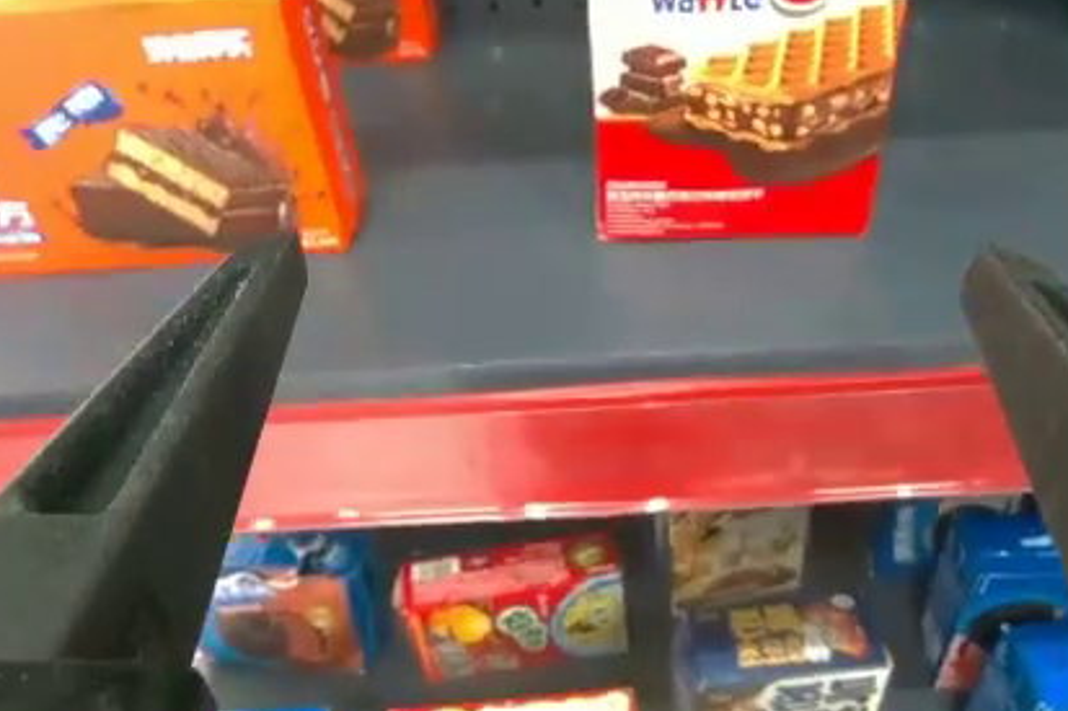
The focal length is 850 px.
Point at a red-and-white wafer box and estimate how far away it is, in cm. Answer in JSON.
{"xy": [761, 47], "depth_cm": 26.9}
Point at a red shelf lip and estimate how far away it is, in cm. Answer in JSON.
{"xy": [774, 448], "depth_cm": 26.2}
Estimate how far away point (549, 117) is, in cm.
40.4
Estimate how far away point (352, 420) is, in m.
0.25
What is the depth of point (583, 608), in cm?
60.9
